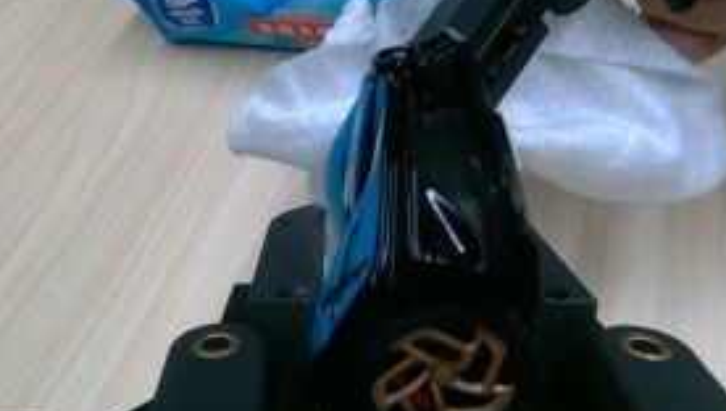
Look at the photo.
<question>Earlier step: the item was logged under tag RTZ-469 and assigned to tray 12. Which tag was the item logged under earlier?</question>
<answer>The item was logged under tag RTZ-469.</answer>
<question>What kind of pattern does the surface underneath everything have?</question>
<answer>It has a pale, streaky wood-grain pattern.</answer>
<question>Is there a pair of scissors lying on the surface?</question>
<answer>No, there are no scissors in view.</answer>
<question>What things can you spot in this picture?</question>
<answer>I can see a glossy black and blue object with a gold-spoked wheel, a white cloth-like wipe, part of a blue package, black gripper parts and a light wood-look surface.</answer>
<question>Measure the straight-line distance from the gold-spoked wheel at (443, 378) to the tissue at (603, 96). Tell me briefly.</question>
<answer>Just about 118 mm.</answer>
